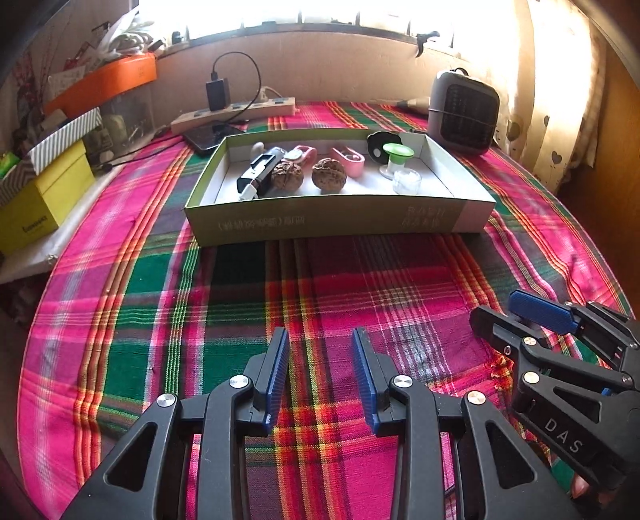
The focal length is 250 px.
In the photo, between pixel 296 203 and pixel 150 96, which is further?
pixel 150 96

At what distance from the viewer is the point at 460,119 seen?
0.28 metres

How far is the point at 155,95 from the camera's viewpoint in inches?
15.35

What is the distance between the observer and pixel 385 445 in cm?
9.3

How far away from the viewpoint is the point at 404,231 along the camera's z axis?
17.9cm

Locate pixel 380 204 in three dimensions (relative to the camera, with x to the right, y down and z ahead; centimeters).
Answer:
(4.0, -4.5, 15.6)

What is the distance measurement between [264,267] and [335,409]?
0.324ft

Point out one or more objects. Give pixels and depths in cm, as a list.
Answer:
- box [340, 218]: 16.3 cm

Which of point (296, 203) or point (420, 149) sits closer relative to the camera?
point (296, 203)

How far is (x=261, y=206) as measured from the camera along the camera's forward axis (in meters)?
0.15

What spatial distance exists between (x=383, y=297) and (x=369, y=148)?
182 millimetres

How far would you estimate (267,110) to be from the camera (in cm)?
38.0

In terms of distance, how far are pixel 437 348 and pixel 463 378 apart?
24mm

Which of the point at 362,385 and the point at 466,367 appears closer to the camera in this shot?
the point at 362,385

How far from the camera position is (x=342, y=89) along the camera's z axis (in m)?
0.50

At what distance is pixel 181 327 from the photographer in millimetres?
130

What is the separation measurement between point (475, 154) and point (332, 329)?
38.5 cm

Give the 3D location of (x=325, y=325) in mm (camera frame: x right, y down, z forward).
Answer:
(3, 30, 134)
